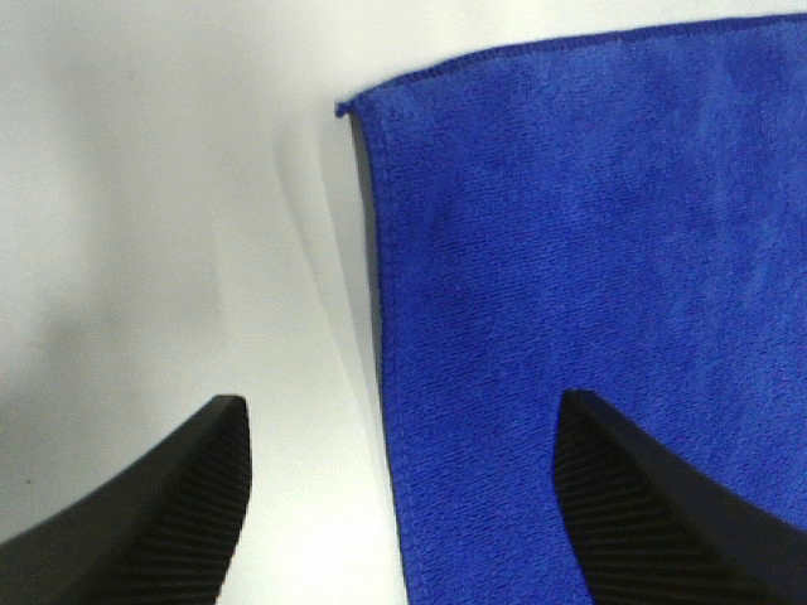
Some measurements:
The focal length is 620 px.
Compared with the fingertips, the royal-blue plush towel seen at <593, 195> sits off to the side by 6.2 centimeters to the right.
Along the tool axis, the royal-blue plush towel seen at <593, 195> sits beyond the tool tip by 9.1 centimeters.
